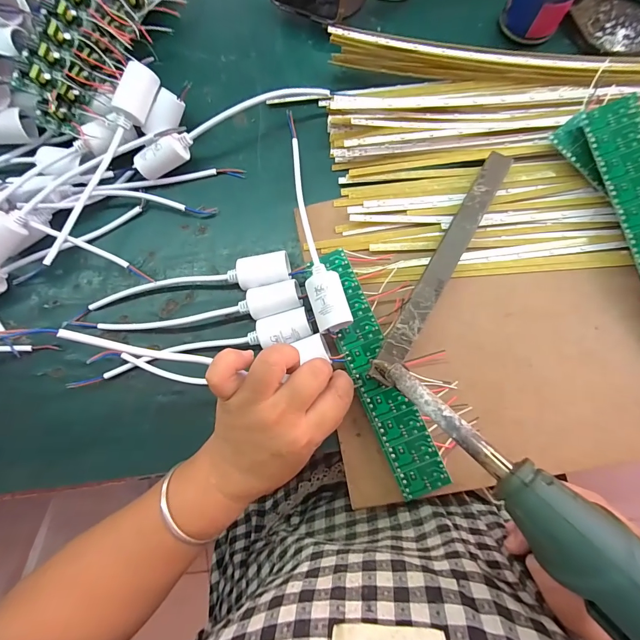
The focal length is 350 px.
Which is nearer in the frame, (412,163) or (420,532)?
(420,532)

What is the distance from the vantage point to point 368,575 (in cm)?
21.3

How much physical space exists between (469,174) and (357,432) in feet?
0.81

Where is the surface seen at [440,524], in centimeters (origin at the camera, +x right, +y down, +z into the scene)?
(9.1, 15.5, 26.4)

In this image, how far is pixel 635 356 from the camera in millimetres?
275

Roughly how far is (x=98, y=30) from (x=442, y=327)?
413mm

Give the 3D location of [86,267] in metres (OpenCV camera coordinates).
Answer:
(-0.220, -0.049, 0.330)

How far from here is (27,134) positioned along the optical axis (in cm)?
33.0

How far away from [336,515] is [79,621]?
0.19 m

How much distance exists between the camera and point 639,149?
0.882 feet

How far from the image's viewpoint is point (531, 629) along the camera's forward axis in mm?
181

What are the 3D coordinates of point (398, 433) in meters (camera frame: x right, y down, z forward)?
(0.061, 0.089, 0.274)

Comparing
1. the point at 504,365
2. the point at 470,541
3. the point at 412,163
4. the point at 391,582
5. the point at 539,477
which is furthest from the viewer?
the point at 412,163

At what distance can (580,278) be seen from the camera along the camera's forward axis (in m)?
0.29

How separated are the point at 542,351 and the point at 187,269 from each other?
0.32 meters

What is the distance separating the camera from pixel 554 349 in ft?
0.94

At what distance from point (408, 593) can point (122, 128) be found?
1.355ft

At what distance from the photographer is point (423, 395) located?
0.21 metres

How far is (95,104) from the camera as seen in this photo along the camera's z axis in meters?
0.32

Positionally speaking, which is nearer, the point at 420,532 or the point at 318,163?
the point at 420,532

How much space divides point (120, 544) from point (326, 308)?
0.22 metres

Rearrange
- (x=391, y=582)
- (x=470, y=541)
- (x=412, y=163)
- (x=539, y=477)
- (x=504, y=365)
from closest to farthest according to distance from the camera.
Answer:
(x=539, y=477)
(x=391, y=582)
(x=470, y=541)
(x=504, y=365)
(x=412, y=163)
